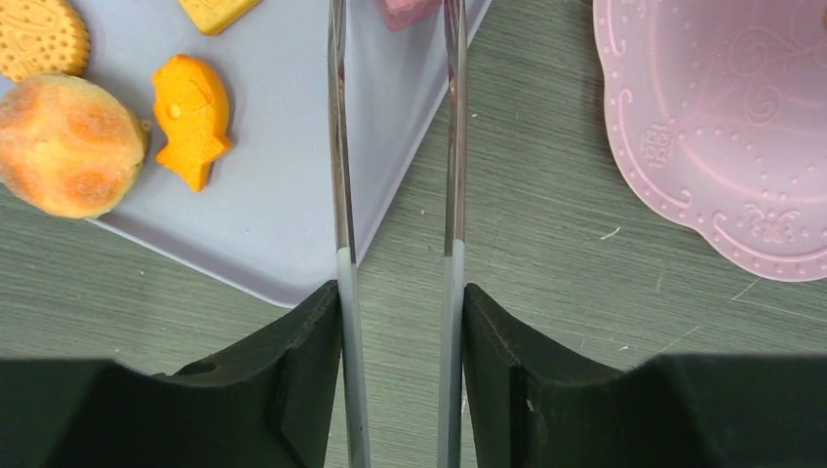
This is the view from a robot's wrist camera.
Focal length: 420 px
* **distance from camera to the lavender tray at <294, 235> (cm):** 23.2
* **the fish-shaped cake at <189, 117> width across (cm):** 3.3
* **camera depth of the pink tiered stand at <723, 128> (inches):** 8.7
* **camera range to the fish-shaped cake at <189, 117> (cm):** 20.1
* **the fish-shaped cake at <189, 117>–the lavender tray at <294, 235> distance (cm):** 7.7
